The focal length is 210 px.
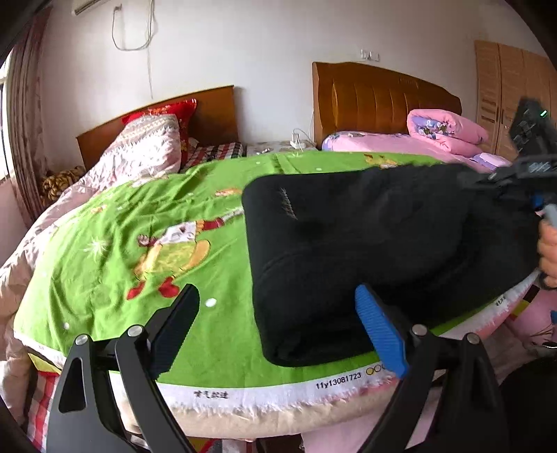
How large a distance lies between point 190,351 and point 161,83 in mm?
1793

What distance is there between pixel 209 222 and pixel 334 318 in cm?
21.2

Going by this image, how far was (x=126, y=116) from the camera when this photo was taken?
1188mm

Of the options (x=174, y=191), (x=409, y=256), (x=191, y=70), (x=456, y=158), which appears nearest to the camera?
(x=409, y=256)

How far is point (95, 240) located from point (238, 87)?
1.51m

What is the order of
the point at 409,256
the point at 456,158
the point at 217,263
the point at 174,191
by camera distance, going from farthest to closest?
the point at 456,158, the point at 174,191, the point at 217,263, the point at 409,256

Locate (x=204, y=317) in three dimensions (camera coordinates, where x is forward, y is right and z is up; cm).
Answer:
(15.2, -5.8, -6.8)

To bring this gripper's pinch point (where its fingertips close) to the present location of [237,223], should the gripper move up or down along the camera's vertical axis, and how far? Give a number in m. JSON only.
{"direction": "up", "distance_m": 0.043}

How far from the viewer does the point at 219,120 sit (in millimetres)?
1394

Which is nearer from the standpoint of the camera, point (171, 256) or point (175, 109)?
point (171, 256)

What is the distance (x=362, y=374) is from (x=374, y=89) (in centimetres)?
181.3

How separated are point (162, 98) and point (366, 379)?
184.4 cm

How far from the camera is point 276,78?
51.49 inches

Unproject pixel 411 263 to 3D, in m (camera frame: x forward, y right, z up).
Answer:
(0.108, 0.078, -0.019)

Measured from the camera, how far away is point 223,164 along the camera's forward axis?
1.597ft

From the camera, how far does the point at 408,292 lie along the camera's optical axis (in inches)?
4.19

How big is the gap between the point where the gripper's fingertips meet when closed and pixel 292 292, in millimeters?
28

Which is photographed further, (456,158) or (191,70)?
(191,70)

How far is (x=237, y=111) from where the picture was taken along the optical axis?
1411 mm

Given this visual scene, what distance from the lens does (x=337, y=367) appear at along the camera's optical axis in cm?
11.4

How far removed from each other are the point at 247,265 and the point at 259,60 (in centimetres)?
162.6

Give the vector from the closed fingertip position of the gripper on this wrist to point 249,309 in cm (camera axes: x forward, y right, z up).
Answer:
(2.8, -2.3, -2.7)

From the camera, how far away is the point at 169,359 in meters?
0.06

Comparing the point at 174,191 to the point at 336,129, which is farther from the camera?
the point at 336,129

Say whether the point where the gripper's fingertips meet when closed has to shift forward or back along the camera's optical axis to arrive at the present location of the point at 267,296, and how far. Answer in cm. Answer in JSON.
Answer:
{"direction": "back", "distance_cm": 2.6}

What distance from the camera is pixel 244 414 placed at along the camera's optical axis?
0.09 metres

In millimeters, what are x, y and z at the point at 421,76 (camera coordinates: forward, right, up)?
(1312, 1369, 1479)
